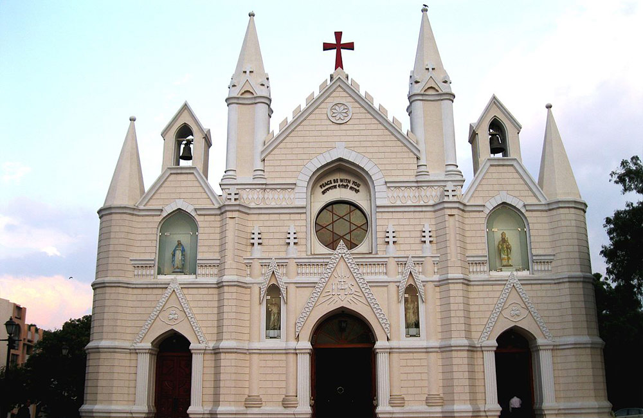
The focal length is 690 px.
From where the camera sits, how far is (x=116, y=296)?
2102 cm

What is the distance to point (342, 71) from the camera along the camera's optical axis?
23.5 metres

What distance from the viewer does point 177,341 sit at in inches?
846

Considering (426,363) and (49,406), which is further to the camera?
(49,406)

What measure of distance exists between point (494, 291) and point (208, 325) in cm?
878

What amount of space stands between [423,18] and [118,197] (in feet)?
40.0

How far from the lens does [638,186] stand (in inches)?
803

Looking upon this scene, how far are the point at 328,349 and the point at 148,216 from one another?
7147 millimetres

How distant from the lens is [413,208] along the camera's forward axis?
71.4ft

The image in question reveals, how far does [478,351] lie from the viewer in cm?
2044

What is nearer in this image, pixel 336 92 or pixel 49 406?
pixel 336 92

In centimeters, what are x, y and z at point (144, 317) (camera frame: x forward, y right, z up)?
(2105, -539, -331)

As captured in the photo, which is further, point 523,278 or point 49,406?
point 49,406

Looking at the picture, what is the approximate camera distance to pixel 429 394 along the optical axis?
65.8 feet

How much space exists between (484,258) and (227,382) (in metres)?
8.63

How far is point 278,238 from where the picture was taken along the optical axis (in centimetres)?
2167

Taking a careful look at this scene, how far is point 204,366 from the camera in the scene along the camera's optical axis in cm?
2045

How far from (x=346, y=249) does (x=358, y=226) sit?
4.47ft

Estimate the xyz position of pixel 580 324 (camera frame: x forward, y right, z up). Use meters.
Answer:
(20.41, 7.69, -3.42)

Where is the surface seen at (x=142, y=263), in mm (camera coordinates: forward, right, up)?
(21578, -5612, -1703)

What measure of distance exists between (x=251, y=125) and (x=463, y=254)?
8.13 metres
